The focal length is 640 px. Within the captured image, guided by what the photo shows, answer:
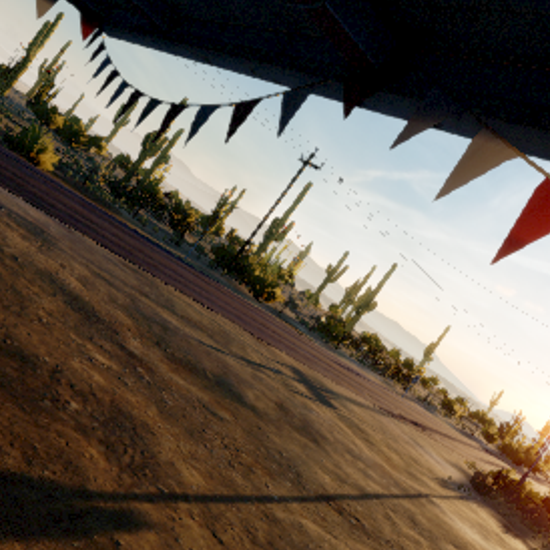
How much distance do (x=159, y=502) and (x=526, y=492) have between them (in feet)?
75.7

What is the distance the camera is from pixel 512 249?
2.22 metres

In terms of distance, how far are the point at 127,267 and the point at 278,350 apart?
646cm

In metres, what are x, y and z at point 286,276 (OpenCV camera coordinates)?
(1.65, 0.38, 72.96)

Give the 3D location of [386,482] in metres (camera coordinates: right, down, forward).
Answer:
(2.64, 4.89, 14.47)

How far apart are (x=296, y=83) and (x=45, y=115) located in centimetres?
4685

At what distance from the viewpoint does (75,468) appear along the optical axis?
680cm

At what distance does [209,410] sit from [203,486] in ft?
10.3

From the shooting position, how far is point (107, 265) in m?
16.5

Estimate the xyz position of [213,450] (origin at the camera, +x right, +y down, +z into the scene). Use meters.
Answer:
(-0.88, 2.70, 9.77)

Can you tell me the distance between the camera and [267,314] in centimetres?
3147

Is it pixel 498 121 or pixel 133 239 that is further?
pixel 133 239

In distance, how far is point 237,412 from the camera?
40.7ft

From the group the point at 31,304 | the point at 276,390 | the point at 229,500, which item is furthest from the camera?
the point at 276,390

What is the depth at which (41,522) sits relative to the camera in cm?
564

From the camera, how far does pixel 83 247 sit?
54.3ft

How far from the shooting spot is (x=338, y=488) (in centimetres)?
1172

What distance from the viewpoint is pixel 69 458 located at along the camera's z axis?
22.7ft

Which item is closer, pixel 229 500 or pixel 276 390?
pixel 229 500

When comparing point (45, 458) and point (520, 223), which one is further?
point (45, 458)

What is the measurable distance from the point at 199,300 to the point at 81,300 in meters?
8.18

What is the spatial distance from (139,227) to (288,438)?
18753mm

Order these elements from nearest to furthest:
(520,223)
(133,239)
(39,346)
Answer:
(520,223), (39,346), (133,239)
